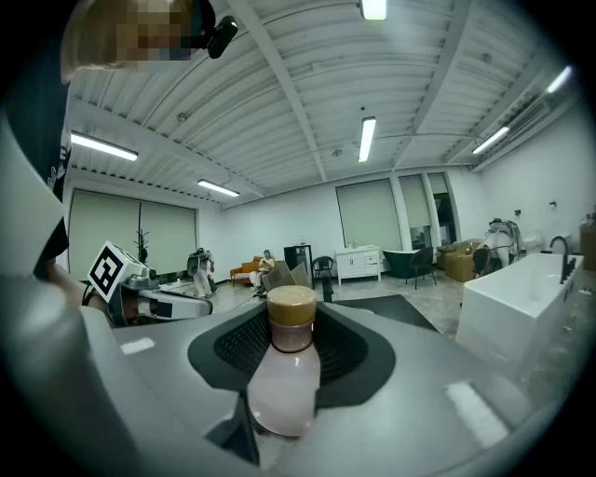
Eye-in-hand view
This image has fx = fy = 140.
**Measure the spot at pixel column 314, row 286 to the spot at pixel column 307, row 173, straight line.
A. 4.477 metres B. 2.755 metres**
B

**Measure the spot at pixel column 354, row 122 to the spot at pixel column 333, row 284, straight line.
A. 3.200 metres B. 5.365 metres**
A

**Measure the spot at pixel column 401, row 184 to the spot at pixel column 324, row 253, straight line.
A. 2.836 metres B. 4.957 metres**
A

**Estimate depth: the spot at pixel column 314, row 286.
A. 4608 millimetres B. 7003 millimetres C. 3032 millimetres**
C

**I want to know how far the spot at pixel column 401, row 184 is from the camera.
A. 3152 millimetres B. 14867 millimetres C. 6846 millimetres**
A

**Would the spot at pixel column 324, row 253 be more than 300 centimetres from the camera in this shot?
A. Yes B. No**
A

